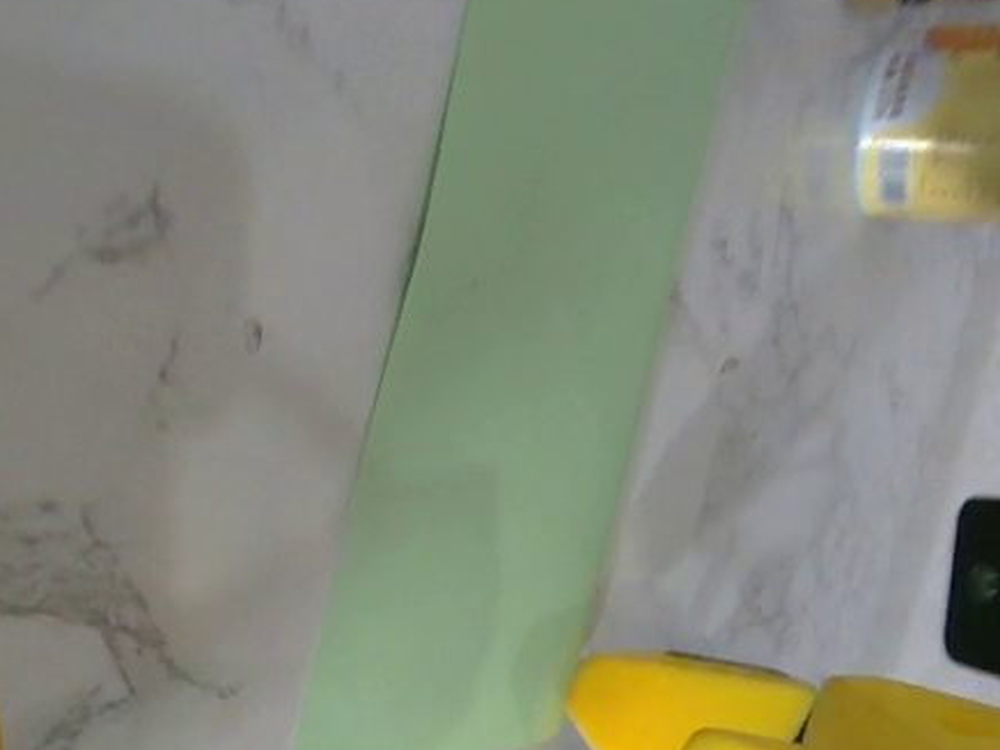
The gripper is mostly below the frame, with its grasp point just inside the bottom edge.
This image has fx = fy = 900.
up/down move to align with the green sheet at (606,5) (tool frame): Up: 2.3 inches
the green sheet at (606,5) lateral position vs fingertips: Right: 1.7 inches
